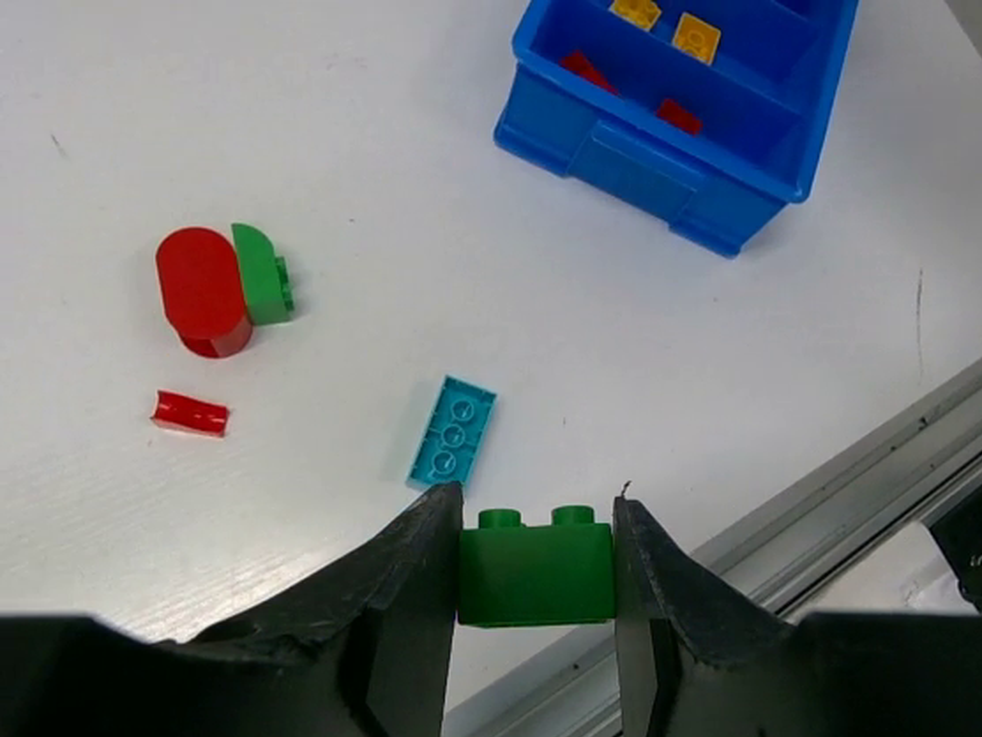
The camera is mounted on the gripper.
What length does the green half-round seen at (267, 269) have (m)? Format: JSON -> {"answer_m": 0.052}
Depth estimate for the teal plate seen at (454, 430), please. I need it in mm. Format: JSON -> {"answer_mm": 392}
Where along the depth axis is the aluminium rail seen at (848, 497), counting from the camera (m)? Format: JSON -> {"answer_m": 0.484}
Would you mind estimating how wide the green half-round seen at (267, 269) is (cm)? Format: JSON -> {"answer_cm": 2.5}
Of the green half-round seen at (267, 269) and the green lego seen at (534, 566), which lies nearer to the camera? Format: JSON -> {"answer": "green lego"}
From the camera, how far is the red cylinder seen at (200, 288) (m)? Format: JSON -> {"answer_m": 0.356}
